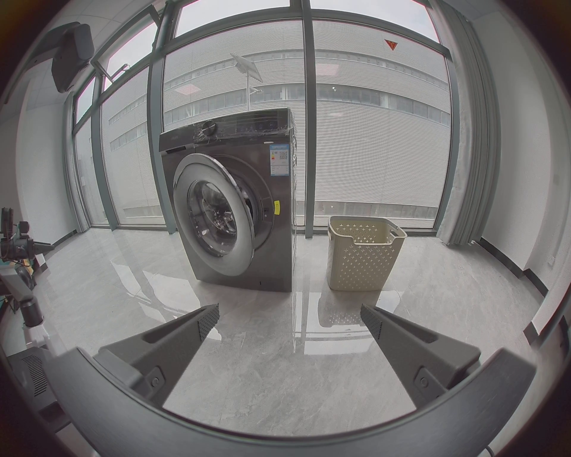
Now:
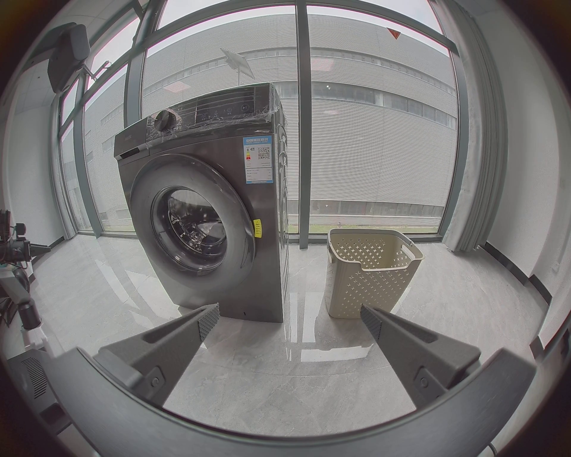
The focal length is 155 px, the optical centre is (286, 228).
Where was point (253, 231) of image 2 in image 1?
[273, 210]
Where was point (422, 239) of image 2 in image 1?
[417, 233]
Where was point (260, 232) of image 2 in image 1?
[278, 210]
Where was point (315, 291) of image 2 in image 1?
[318, 270]
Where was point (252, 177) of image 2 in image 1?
[275, 171]
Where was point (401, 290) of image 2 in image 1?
[390, 266]
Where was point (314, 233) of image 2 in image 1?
[318, 226]
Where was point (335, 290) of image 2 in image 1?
[334, 263]
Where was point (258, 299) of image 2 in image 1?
[272, 268]
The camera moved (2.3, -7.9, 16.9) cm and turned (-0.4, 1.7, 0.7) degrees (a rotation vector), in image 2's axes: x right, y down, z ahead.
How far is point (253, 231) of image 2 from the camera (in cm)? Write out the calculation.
In image 1: (273, 210)
Lens distortion: small
Corrected for the turn = (273, 210) rotated by (0.4, -1.7, -0.7) degrees = (268, 209)
Shift in y = 209 - 231 = -22 px
Pixels from centre = 209 - 228 = -19 px
Depth = (focal length * move down - pixels from centre * move ahead) / shift = (155 * (-7.9) - (-19) * 16.9) / (-22) = (-1224.5 - (-321.1)) / (-22) = -903.4 / (-22) = 41.1 cm
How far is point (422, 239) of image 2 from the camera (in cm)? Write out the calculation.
In image 1: (417, 233)
Lens distortion: too large to triangulate
Depth by eye ~ 119.3 cm
